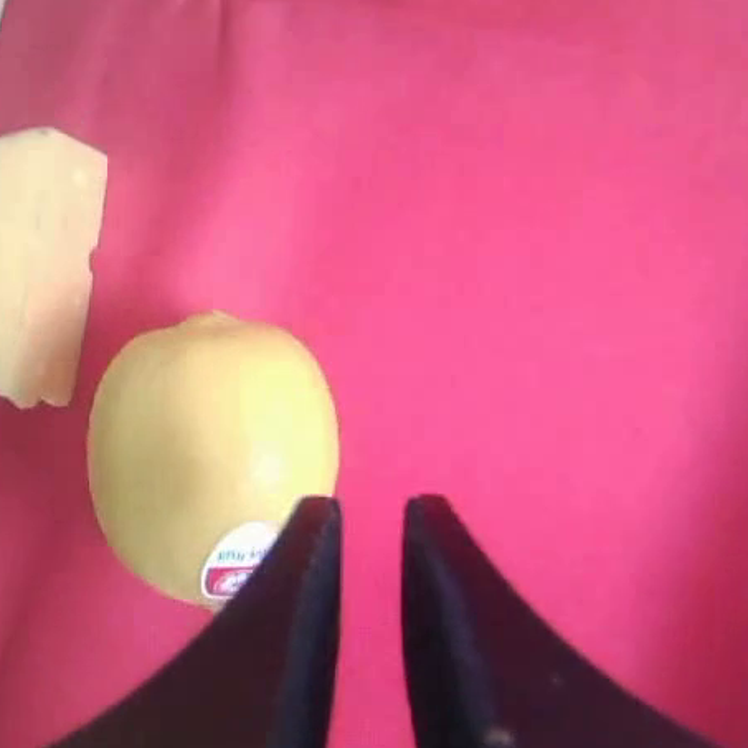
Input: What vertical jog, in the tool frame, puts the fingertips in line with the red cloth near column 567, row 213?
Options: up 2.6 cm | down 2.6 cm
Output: up 2.6 cm
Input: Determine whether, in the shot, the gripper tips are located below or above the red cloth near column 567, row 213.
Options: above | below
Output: below
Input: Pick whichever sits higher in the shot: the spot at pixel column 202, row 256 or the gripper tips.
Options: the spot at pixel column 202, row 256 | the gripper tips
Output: the spot at pixel column 202, row 256
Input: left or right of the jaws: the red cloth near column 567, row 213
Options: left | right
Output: right
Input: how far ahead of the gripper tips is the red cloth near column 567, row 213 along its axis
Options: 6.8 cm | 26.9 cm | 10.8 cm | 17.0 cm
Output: 10.8 cm
